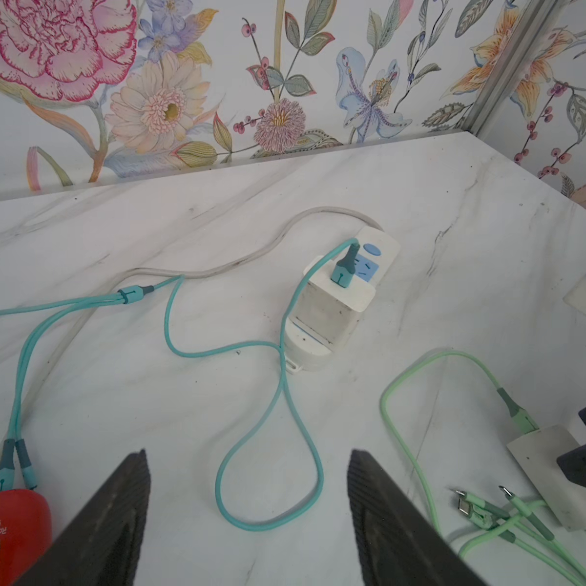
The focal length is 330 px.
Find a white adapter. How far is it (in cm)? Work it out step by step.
Position in the image: (324, 318)
Edge pixels: (307, 284), (361, 316)
Apparent size = √((361 - 307)² + (316 - 284)²) = 63 px
Physical size ≈ 4.6 cm
Depth = focal length · physical size / apparent size = 330 · 4.6 / 63 = 24.1 cm
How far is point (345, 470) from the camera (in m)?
0.25
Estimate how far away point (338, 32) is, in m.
0.47
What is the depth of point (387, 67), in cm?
54.1
